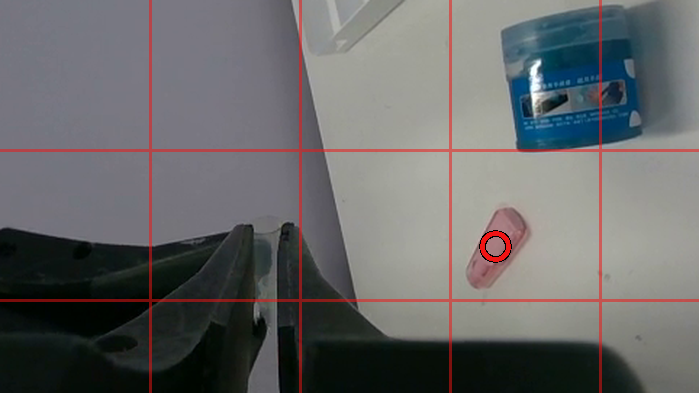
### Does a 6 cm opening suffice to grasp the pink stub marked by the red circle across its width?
yep

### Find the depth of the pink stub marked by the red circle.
Around 43.5 cm.

